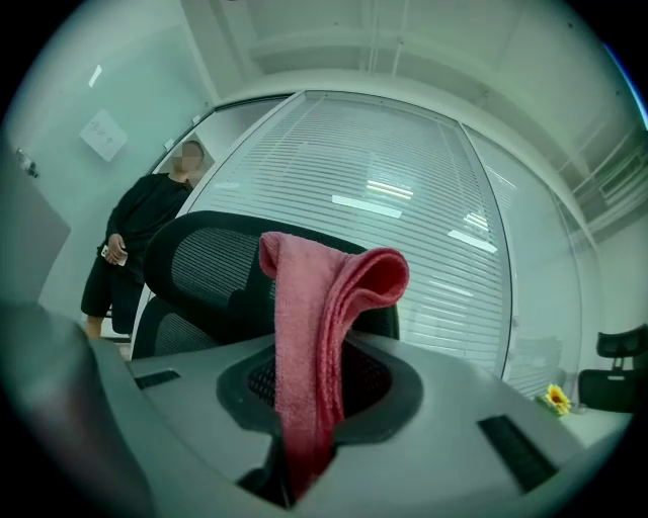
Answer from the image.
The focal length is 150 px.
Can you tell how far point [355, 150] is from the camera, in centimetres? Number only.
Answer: 52.1
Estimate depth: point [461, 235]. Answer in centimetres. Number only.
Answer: 36.5
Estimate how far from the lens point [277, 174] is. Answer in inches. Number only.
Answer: 19.3
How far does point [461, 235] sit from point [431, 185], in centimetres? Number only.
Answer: 19.9
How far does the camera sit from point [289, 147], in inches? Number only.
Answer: 21.6
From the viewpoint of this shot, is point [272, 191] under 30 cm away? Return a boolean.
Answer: False
